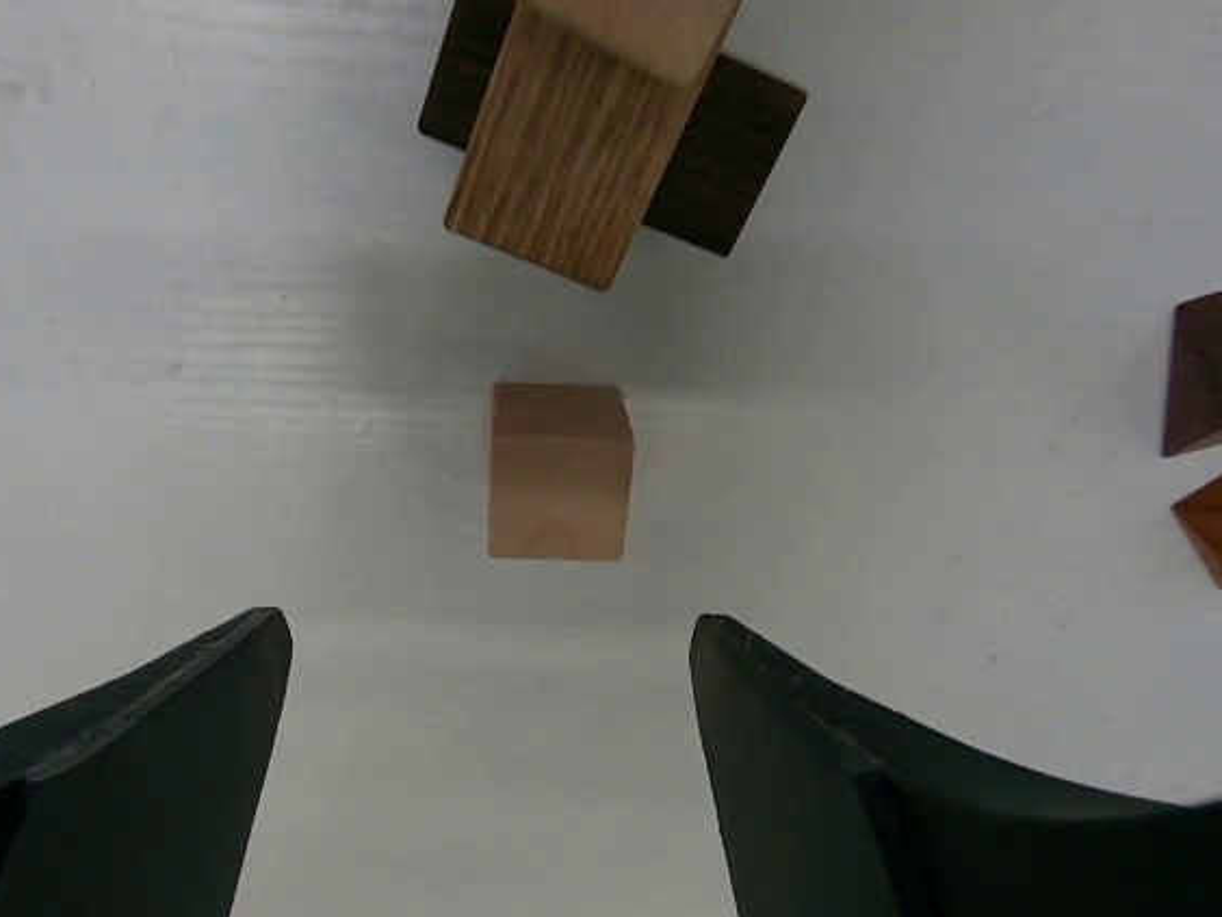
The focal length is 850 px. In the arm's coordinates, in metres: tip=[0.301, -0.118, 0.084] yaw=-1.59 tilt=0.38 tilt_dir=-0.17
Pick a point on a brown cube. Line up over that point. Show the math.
Brown cube: at (560, 438)
Spot straight below the gripper: (484, 527)
Error right in the picture ≈ 0.016 m
Error up in the picture ≈ 0.020 m
Picture right, in the arm's axes = (cos(yaw), sin(yaw)) = (cos(-1.59), sin(-1.59)) = (-0.019, -1.000)
Picture up, in the arm's axes = (-sin(yaw), cos(yaw)) = (1.000, -0.019)
Move = error right · picture right + error up · picture up = 0.016 · (-0.019, -1.000) + 0.020 · (1.000, -0.019) = (0.020, -0.016) m
New position = tip + move = (0.301, -0.118) + (0.020, -0.016) = (0.321, -0.134) m
Length of the move = √(0.020² + (-0.016)²) = 0.026 m
Lined up before the move (within 0.02 m)? 0.026 ≥ 0.02, so no
